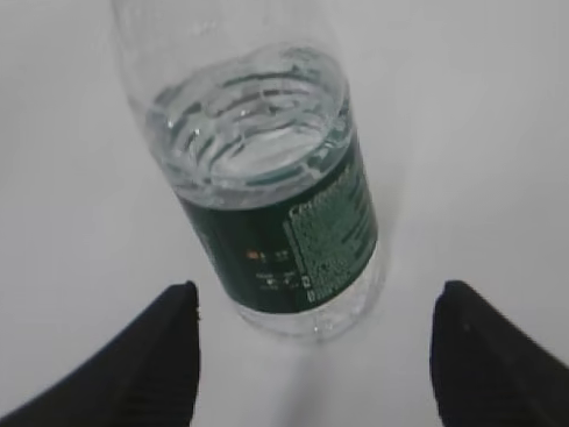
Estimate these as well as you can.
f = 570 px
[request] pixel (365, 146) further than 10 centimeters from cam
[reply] yes
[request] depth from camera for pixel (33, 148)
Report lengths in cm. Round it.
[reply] Somewhere near 33 centimeters.
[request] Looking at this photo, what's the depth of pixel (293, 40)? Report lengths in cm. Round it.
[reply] The depth is 35 centimeters.
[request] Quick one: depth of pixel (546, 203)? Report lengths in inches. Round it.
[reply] 9 inches, roughly.
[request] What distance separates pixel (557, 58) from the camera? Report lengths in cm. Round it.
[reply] Its depth is about 29 centimeters.
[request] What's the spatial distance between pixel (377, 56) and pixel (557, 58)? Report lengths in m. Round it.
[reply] About 0.10 meters, straight-line.
